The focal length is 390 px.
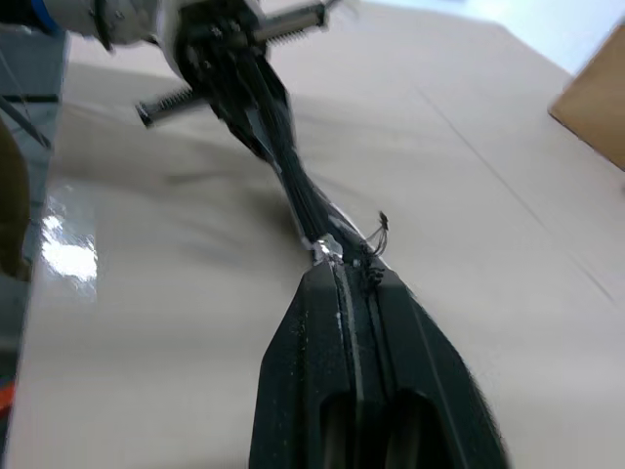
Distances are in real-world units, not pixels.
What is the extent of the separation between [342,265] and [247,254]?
6.60 inches

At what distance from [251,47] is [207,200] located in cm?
10.7

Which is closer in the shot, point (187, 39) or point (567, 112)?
point (187, 39)

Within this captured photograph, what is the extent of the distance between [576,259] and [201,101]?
1.046 feet

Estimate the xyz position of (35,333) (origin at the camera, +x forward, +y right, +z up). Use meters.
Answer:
(0.192, -0.136, -0.050)

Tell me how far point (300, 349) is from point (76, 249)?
0.694 ft

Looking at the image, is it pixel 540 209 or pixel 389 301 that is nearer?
pixel 389 301

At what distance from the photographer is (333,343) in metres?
0.064

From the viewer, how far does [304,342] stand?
0.214 feet

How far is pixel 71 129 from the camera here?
298 millimetres

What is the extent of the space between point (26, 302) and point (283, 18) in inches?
8.01

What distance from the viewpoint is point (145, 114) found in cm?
20.9

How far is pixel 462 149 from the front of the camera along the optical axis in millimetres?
406

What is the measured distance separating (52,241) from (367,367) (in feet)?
0.761

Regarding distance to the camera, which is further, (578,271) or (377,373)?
(578,271)

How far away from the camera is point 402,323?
6.8 centimetres

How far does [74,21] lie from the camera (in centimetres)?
25.0

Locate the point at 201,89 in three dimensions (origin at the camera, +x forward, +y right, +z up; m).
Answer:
(0.216, -0.059, 0.081)

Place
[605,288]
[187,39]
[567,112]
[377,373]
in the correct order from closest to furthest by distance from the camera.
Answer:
[377,373] < [187,39] < [605,288] < [567,112]

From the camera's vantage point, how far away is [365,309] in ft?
0.238

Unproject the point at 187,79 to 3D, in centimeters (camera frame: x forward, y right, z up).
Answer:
(21.9, -6.9, 8.8)

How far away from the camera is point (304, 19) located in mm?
206

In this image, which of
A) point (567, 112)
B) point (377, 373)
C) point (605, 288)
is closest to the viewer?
point (377, 373)
